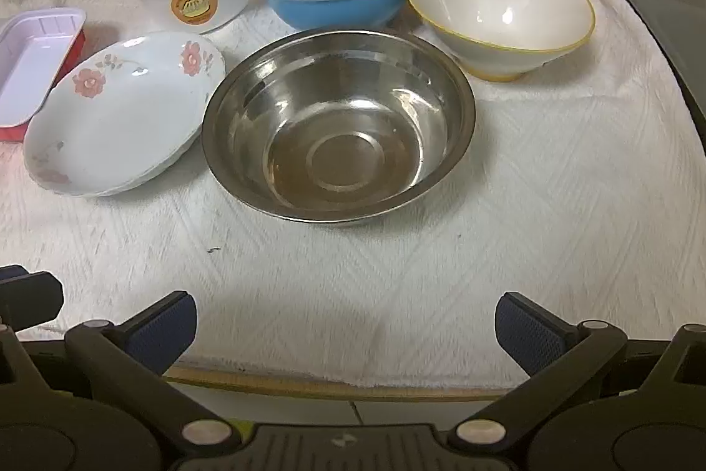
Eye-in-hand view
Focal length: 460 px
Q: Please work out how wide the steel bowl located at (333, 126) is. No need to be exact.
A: Side to side, the width of the steel bowl located at (333, 126) is about 169 mm.
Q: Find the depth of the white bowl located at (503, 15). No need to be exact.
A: The distance between the lens and the white bowl located at (503, 15) is 375 mm.
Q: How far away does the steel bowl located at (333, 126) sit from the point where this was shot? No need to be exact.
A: The distance from the camera to the steel bowl located at (333, 126) is 343 mm.
